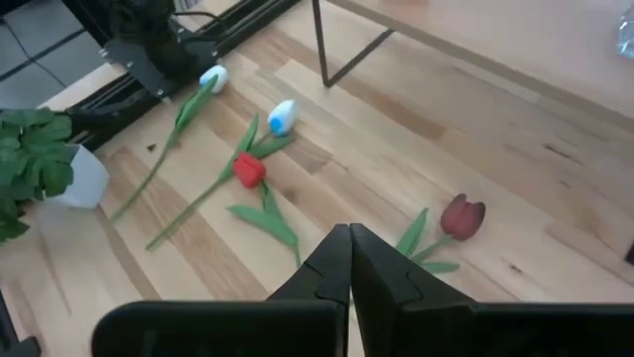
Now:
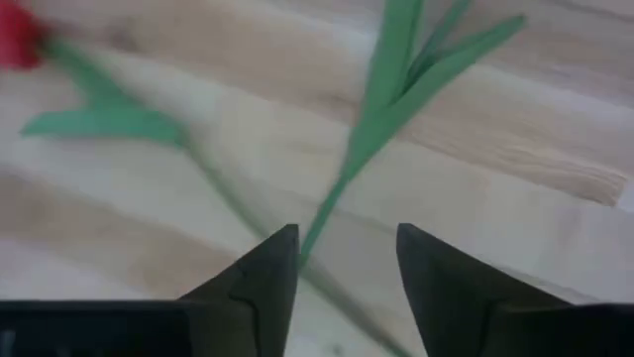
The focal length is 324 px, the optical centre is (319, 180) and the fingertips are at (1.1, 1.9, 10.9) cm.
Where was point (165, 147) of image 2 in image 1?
[283, 244]
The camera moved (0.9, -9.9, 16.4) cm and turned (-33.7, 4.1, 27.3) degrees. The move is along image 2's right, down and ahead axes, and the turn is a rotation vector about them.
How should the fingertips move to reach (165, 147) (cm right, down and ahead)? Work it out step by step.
In image 1: (283, 244)
Lens distortion: small
With the camera's turn undone = (283, 244) rotated by (33.7, -4.1, -27.3) degrees = (245, 70)
Disparity in x = 245 − 165 = 80 px
Pixels from centre = 245 − 319 = -74 px
Depth = (focal length × move right − pixels from centre × move ahead) / disparity = (324 × 0.9 − (-74) × 16.4) / 80 = (291.6 − (-1213.6)) / 80 = 1505.2 / 80 = 18.8 cm
Right of the camera = (x − centre x) × depth / focal length = (165 − 319) × 18.8 / 324 = -8.9 cm
Down from the camera = (y − centre y) × depth / focal length = (147 − 180) × 18.8 / 324 = -1.9 cm
From the fingertips = (right, down, depth) − fingertips = (-8.9, -1.9, 18.8) − (1.1, 1.9, 10.9) = (-10.0, -3.8, 7.9) cm
Between the fingers? no
